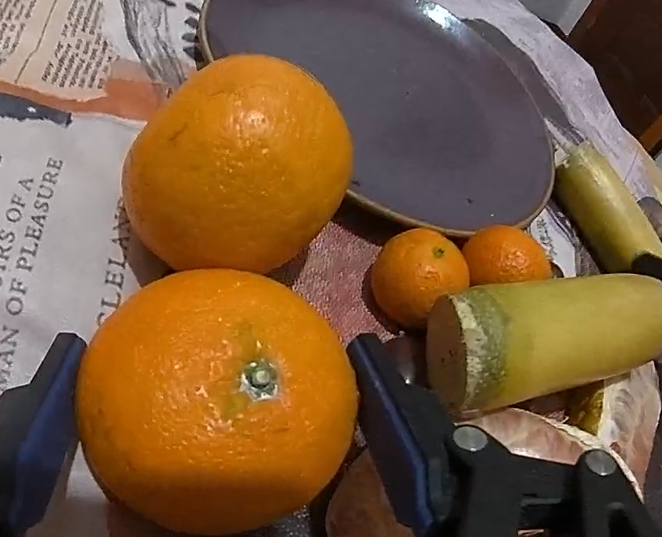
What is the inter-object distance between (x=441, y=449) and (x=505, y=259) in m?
0.096

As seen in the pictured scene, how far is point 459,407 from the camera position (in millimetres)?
121

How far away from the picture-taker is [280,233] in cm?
11.8

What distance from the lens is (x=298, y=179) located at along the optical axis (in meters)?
0.114

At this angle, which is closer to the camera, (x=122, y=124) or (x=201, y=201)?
(x=201, y=201)

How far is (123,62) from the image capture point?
173 millimetres

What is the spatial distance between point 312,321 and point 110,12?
0.179m

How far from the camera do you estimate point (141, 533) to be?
0.096 m

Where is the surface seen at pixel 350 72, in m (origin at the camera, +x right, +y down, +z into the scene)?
(0.013, -0.097, 0.227)

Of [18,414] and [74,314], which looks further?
[74,314]

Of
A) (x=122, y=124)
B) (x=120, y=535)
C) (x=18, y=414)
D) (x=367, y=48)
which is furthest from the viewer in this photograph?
(x=367, y=48)

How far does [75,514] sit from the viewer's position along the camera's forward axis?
0.092m

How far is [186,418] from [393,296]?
0.088 m

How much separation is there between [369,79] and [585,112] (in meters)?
0.248

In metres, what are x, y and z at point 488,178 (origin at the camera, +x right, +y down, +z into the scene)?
(0.078, -0.042, 0.224)

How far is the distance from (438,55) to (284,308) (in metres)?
0.229

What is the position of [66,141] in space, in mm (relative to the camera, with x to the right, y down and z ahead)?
(-86, -42, 138)

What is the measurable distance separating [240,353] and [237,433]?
1.5cm

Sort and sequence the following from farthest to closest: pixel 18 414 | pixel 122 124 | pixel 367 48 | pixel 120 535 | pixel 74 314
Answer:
pixel 367 48, pixel 122 124, pixel 74 314, pixel 120 535, pixel 18 414

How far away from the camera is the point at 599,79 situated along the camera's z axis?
1.901 meters

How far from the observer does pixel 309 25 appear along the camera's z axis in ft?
0.758

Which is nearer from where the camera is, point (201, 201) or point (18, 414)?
point (18, 414)

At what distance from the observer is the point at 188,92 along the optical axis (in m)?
0.111
